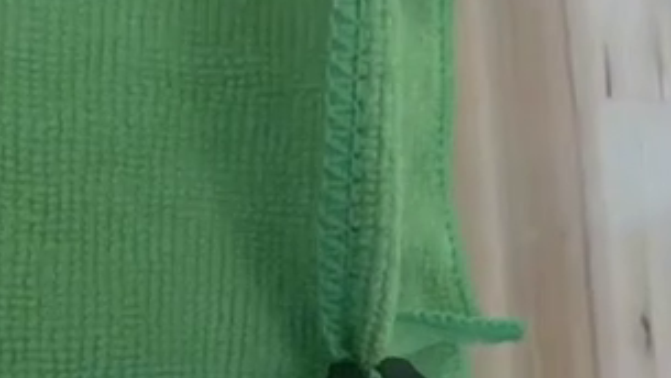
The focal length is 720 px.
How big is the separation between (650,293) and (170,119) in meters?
0.158

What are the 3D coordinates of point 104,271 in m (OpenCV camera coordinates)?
(-0.041, 0.015, 0.124)

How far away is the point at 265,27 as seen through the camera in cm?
14.6

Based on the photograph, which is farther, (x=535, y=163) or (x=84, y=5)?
(x=535, y=163)

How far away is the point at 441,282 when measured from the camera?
0.167 meters

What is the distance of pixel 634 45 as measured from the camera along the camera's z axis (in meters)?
0.229

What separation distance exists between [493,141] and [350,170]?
8.4 cm

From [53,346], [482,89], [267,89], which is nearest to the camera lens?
[53,346]

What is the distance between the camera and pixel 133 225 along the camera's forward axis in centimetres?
12.8

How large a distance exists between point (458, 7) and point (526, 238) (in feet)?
0.202

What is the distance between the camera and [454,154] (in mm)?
181

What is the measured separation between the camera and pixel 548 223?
197mm

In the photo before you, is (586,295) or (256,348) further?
(586,295)

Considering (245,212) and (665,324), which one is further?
(665,324)

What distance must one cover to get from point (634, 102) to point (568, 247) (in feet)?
0.182

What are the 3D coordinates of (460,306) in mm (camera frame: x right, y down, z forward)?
(30, 28, 170)

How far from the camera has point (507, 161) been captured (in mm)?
192

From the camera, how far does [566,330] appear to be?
0.195 m

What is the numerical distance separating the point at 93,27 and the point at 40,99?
0.017m

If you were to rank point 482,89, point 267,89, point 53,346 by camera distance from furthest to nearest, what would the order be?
1. point 482,89
2. point 267,89
3. point 53,346

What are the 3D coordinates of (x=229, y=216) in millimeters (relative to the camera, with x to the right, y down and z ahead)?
(-20, 5, 137)

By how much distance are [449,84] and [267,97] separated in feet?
0.174

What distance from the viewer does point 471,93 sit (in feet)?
0.617
